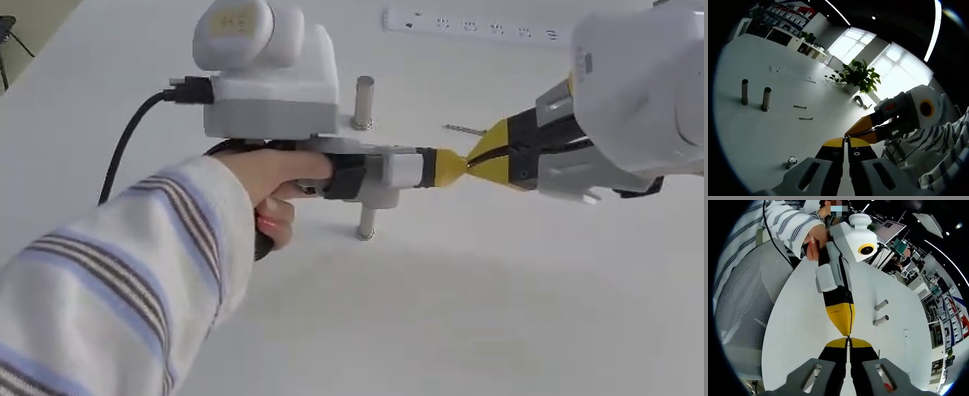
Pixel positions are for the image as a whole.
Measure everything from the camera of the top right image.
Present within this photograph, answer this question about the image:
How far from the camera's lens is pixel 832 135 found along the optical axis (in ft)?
0.934

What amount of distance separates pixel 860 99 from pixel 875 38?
2.910 metres

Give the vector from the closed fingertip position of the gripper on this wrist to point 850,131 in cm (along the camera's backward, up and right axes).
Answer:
(-0.8, 1.0, 0.5)

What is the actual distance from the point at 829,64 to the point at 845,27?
3663mm

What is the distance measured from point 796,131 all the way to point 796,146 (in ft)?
0.149

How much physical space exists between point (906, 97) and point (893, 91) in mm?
2403

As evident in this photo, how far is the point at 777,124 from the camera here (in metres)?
0.165

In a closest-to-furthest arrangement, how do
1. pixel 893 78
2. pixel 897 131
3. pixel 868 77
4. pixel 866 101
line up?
pixel 897 131 < pixel 868 77 < pixel 866 101 < pixel 893 78

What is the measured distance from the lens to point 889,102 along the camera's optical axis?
13.3 centimetres

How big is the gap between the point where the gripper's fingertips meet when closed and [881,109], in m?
0.071

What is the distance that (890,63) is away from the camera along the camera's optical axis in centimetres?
222.9

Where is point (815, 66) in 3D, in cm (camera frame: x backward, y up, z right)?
(-78.7, 33.3, -28.8)

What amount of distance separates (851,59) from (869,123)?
330.5 centimetres

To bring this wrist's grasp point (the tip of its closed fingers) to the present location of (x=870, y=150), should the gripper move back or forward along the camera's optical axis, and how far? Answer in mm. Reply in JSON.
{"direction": "back", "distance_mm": 43}

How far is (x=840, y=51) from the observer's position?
3.364 meters

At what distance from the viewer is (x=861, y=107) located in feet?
2.615

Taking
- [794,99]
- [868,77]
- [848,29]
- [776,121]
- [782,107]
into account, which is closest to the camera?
[776,121]

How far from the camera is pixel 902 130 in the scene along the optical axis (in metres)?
0.119

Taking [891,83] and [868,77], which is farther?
[891,83]

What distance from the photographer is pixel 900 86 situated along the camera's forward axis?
2.047 metres

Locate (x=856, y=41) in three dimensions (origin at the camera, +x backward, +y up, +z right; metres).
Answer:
(-3.004, 2.434, 0.488)

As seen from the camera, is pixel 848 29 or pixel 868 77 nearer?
pixel 868 77

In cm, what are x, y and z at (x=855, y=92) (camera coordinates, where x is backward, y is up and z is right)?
(-84.7, 7.4, 10.3)

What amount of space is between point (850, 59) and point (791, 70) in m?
3.048

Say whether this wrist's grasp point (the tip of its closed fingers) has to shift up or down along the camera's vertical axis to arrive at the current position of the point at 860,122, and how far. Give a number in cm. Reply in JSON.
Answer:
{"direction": "up", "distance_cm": 2.4}

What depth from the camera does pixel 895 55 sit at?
214.8 centimetres

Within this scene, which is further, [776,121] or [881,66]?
[881,66]
